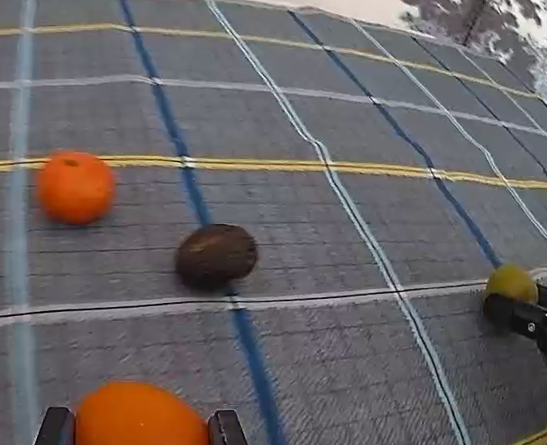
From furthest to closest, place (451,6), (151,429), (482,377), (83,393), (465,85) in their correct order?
(451,6) → (465,85) → (482,377) → (83,393) → (151,429)

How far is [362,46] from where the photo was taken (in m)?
0.577

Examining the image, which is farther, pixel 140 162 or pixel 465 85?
pixel 465 85

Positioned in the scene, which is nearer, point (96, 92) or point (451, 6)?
point (96, 92)

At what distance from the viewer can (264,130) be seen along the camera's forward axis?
36.5 centimetres

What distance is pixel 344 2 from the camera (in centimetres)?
94.1

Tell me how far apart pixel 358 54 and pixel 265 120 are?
0.778 feet

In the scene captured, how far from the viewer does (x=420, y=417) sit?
0.747 ft

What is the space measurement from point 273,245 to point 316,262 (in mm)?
26

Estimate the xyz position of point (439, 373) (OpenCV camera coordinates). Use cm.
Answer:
(9.3, 7.6, 25.2)

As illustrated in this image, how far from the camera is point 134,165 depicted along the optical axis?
0.967ft

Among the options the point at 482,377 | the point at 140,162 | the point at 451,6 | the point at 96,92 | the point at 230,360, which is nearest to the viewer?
the point at 230,360

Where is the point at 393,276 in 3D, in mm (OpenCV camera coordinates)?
(72, 30, 293)

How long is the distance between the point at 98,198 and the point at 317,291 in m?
0.123

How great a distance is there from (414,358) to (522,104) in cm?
55.4

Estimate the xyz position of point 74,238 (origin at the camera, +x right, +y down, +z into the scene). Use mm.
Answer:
(-100, 7, 241)

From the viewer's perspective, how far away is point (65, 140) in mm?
297

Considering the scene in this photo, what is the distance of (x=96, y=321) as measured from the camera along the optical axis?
0.688 feet

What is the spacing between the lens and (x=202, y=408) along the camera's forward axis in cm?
19.4

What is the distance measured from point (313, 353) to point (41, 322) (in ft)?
0.419

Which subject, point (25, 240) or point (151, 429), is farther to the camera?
point (25, 240)

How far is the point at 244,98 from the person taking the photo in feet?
1.292

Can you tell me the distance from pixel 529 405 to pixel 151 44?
406mm
